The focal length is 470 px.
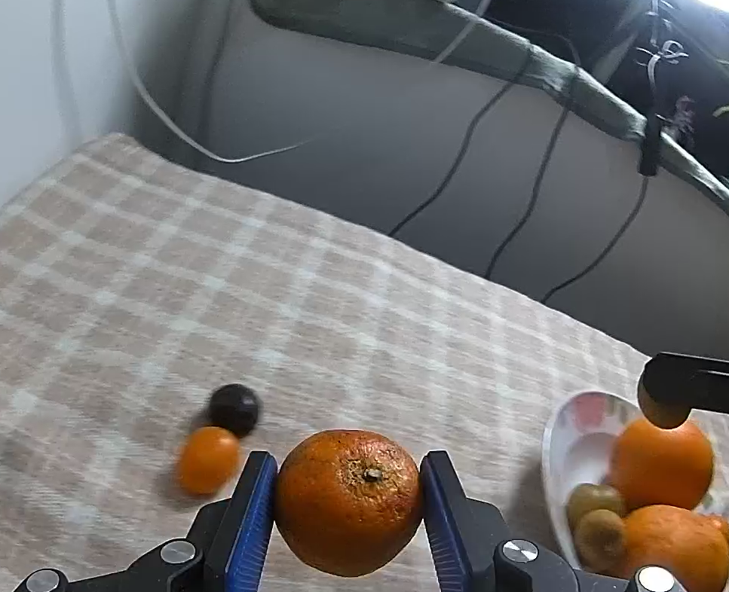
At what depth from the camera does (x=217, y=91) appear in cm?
46.5

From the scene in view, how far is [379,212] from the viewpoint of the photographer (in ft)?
1.704

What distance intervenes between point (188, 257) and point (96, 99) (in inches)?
7.18

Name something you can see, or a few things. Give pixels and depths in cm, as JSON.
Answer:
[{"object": "grey ledge", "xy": [434, 25], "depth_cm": 39.6}, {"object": "dark round fruit", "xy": [234, 407], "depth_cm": 19.1}, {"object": "bowl", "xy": [574, 440], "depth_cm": 25.1}, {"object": "brown fruit", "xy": [666, 411], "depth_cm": 14.8}, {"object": "checked cloth", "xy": [133, 312], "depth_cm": 22.6}]

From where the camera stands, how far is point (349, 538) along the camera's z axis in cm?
9.4

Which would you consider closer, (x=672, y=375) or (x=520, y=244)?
(x=672, y=375)

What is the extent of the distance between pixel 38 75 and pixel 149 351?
0.206m

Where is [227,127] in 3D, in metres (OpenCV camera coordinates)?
(-0.153, -0.194, 0.488)

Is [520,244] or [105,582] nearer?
[105,582]

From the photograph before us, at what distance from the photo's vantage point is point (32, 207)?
0.248 metres

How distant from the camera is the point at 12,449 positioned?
0.467ft

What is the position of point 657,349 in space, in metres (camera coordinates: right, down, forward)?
(0.420, 0.066, 0.568)

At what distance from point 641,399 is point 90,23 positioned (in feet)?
1.304

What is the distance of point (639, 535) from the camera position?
17.7 cm

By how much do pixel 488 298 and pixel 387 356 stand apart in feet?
0.440

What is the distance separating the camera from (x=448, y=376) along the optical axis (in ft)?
0.928

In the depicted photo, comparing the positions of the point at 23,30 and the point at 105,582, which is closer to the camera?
the point at 105,582

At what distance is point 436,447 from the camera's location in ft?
0.776
